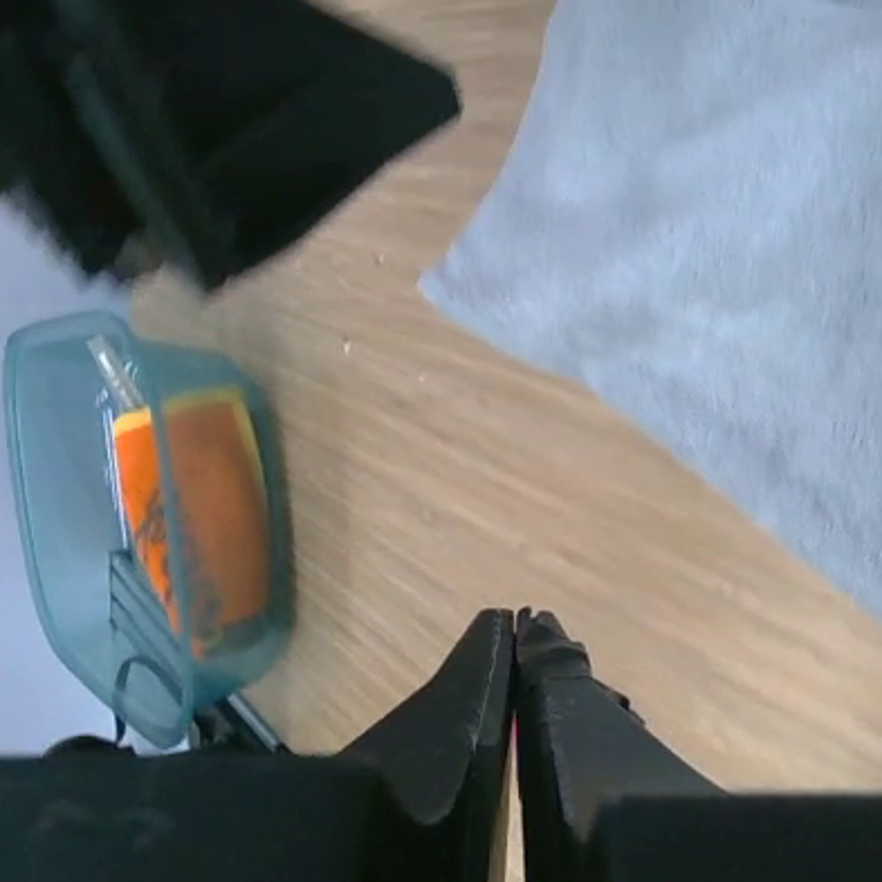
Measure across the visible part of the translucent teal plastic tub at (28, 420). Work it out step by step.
Physical size ≈ 24.1 cm
Edge pixels: (124, 318), (188, 733)
Apparent size = sqrt((188 - 124)^2 + (733 - 318)^2) = 420 px
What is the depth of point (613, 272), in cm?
28.8
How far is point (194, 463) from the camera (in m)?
0.487
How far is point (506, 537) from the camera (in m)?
0.358
